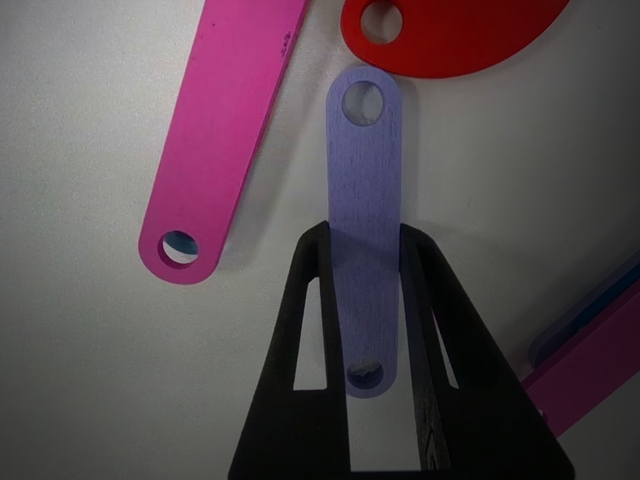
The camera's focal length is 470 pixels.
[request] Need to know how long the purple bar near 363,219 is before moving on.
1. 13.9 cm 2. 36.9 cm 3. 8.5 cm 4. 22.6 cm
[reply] 3
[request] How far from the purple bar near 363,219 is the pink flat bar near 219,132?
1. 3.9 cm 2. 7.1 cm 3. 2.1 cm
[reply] 1
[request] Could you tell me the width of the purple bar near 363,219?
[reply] 1.7 cm.
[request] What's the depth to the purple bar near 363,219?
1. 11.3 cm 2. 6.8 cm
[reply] 1
